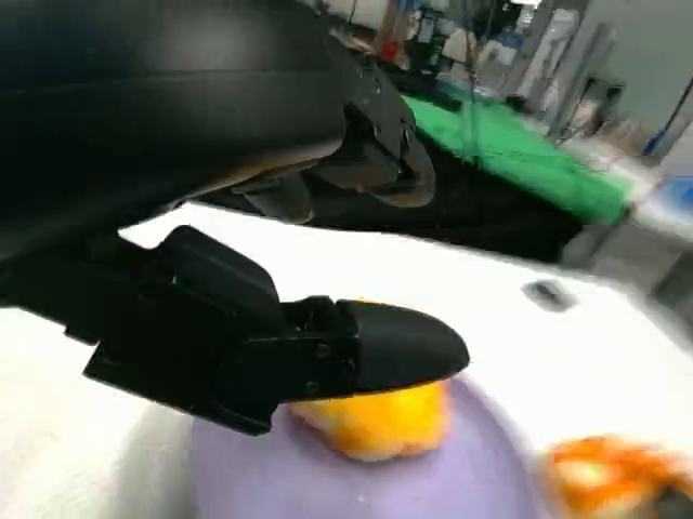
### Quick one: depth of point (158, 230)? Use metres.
~0.400 m.

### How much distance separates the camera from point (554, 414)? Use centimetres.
~35.2 cm.

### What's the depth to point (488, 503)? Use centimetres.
~24.6 cm.

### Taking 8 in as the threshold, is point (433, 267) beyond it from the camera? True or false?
True.

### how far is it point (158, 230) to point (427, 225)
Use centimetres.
~51.8 cm.

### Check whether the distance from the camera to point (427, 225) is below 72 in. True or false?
True.

